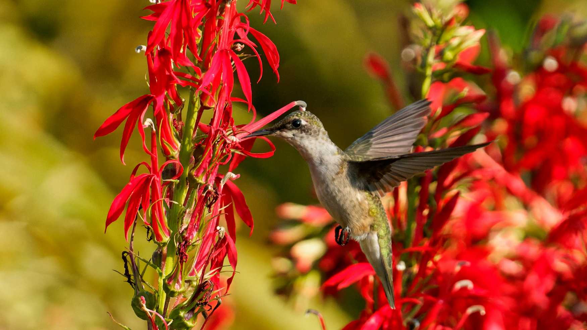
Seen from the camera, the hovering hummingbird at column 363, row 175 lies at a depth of 262 millimetres.
